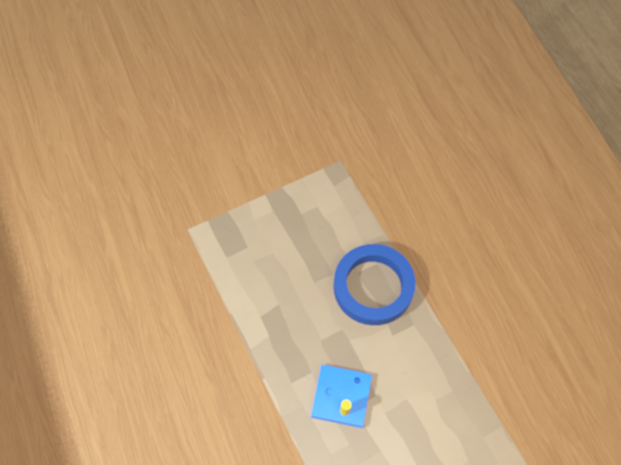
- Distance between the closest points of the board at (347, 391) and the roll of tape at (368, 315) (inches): 2.7 inches
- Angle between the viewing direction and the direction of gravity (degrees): 25°
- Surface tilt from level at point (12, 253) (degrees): 0°
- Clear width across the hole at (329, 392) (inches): 0.4 inches
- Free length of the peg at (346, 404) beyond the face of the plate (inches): 1.4 inches
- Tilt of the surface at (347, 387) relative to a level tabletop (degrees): 0°
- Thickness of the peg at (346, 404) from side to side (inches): 0.5 inches
